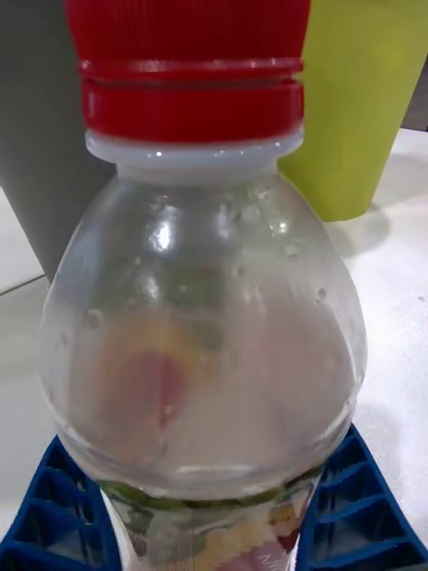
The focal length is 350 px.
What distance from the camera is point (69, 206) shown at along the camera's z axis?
201 mm

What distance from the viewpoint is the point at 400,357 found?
0.26 metres

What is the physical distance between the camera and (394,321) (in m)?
0.29

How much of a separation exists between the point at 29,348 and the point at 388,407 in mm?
266

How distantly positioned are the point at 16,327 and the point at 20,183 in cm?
14.3

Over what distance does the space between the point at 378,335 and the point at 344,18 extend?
0.27 meters

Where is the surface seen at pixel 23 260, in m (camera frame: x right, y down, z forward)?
(-0.203, -0.028, 0.374)

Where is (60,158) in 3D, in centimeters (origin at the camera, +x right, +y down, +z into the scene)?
(-8.0, -6.7, 18.2)

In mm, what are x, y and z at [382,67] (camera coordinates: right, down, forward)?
(158, -204, 322)

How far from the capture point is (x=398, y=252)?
0.37m

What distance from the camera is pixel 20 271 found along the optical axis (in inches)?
14.13

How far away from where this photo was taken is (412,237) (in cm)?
39.9

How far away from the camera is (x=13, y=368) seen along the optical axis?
0.26m

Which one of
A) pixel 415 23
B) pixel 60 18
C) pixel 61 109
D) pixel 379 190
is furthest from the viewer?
pixel 379 190

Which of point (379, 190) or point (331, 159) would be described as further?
point (379, 190)

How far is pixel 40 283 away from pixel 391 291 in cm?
33.6

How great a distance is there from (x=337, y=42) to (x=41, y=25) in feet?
0.89

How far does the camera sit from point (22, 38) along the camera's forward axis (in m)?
0.15

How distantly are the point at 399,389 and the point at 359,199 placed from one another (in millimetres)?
262

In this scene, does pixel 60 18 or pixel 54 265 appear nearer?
pixel 60 18

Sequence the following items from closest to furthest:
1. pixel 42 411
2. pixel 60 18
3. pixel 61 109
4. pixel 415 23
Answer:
pixel 60 18
pixel 61 109
pixel 42 411
pixel 415 23

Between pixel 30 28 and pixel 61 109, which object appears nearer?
pixel 30 28

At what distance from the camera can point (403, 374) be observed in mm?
247
